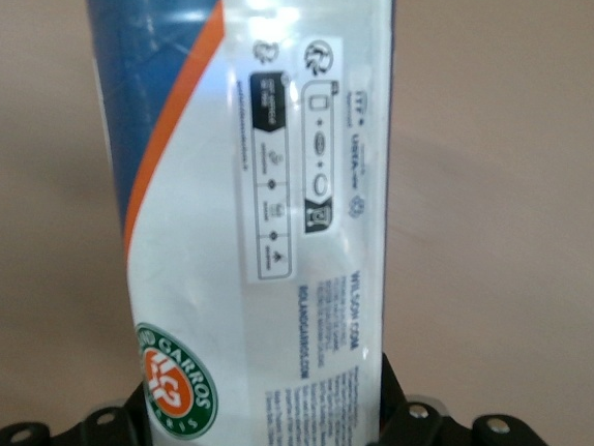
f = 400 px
Question: How far back from the lens is the can near (263, 230)? Answer in a sentence.
Answer: The z-distance from the camera to the can near (263, 230) is 7.9 cm.

Question: Tell me: pixel (485, 343) or pixel (362, 242), which is nearer the camera? Answer in a sentence.
Answer: Weighing pixel (485, 343) against pixel (362, 242) for camera distance, the nearer is pixel (362, 242).

Question: I want the one farther from the camera, pixel (496, 50) or pixel (141, 333). Answer in a sentence.
Answer: Of pixel (496, 50) and pixel (141, 333), the one farther from the camera is pixel (496, 50).

Question: Check whether pixel (538, 149) lies at a greater depth than pixel (323, 115).
Answer: Yes

Question: Is the gap between the camera and pixel (403, 95) smaller than 56 cm?
Answer: Yes

